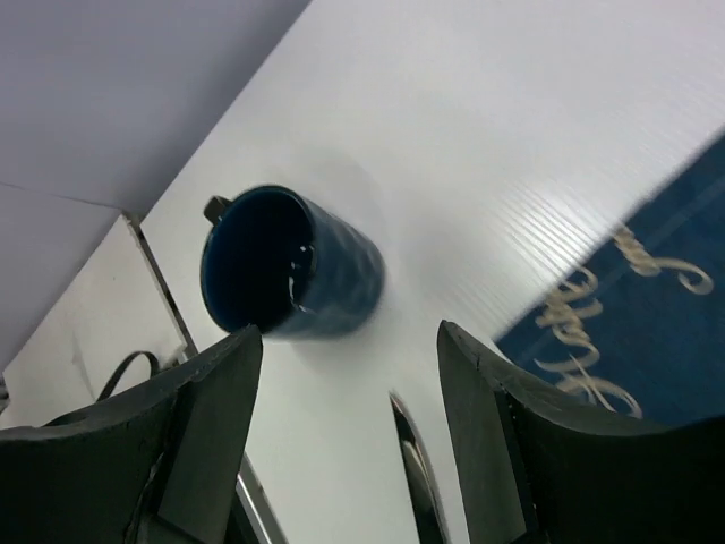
Query: What lateral correction lines the TCP up with the navy placemat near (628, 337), in millimeters? Digits only. Count left as positive.
Result: -139
Query: With respect to the gripper, is the mug located on the left or on the right?
Result: left
Query: Along the approach direction, how far must the gripper still advance to reach the mug, in millimeters? Digits only.
Result: 127
Query: How far ahead along the tool axis is the navy placemat from the TCP, in millimeters? Digits only.
Result: 38
